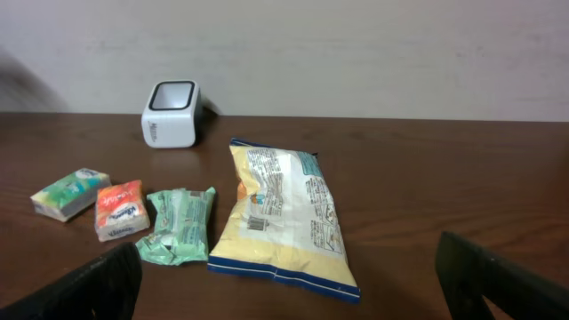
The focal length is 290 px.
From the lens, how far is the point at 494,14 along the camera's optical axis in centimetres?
48.6

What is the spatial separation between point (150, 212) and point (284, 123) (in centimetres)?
31.6

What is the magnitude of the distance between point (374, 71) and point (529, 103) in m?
0.31

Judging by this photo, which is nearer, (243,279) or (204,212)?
(243,279)

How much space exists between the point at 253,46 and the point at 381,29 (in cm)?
23.6

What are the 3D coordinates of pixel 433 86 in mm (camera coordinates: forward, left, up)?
(558, -295, 140)

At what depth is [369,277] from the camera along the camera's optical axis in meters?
0.28

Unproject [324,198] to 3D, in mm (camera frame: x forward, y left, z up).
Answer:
(307, -45, -42)

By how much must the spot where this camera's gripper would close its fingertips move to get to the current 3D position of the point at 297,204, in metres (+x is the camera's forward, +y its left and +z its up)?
(0.207, -0.016, -0.012)

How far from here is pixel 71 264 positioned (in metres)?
0.29

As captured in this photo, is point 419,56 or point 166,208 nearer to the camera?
point 166,208

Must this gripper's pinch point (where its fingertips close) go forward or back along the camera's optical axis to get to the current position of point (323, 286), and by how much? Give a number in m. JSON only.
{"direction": "forward", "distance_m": 0.146}

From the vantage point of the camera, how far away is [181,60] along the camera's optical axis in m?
0.58

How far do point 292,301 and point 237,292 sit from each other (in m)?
0.05

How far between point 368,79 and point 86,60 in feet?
1.89

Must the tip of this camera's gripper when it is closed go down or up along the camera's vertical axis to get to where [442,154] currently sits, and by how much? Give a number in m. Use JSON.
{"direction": "up", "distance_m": 0.042}

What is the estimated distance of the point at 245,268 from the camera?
23.9 centimetres

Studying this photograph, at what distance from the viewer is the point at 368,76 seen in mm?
558

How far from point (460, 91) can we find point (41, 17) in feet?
2.71

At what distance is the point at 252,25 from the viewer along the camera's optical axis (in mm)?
529

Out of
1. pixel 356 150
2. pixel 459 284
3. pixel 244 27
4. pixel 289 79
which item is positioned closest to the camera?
pixel 459 284

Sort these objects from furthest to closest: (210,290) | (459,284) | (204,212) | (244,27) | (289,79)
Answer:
(289,79), (244,27), (204,212), (210,290), (459,284)

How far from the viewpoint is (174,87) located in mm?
526

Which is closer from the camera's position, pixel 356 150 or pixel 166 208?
pixel 166 208

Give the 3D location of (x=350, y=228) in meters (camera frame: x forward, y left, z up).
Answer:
(0.332, -0.079, -0.081)

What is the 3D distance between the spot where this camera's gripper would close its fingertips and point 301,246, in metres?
0.16

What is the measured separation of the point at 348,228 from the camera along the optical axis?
33.2cm
